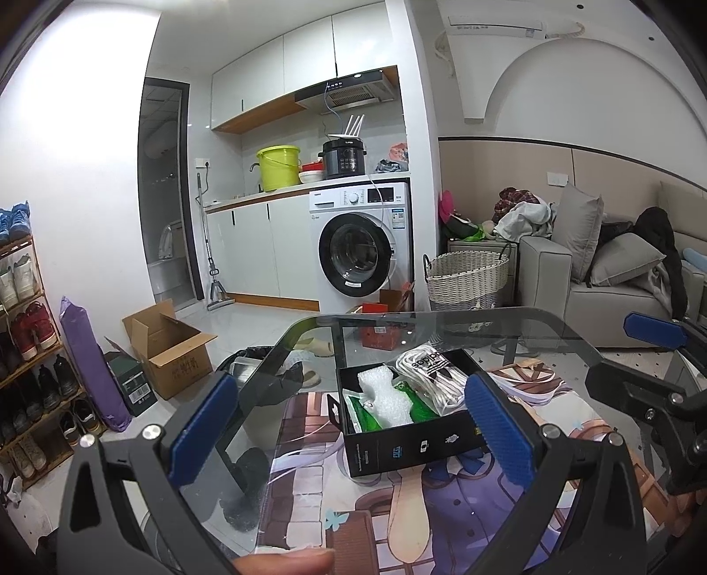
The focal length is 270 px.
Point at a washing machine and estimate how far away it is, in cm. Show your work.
Position in the image: (362, 234)
Edge pixels: (314, 250), (411, 244)
Size in pixels = sqrt((411 - 314)^2 + (250 - 244)^2) = 97 px
Real size ≈ 57.4 cm
Distance from the camera = focal length * real size / size in pixels = 270 * 57.4 / 97 = 159.8 cm
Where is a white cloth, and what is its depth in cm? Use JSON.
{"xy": [526, 218], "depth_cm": 131.2}
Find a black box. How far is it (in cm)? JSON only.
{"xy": [416, 444], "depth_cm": 23.6}
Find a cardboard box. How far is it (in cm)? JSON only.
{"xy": [170, 350], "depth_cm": 96.4}
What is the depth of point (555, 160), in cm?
133.3
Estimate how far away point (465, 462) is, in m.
0.237
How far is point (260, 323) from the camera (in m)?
1.801
